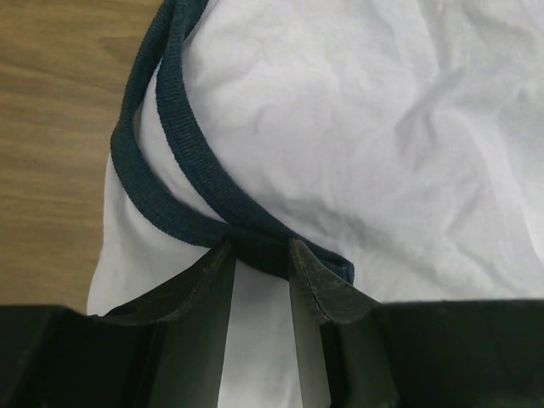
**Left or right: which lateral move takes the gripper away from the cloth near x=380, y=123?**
Left

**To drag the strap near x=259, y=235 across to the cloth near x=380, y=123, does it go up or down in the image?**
Up

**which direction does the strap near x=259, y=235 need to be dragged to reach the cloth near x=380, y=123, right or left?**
Right

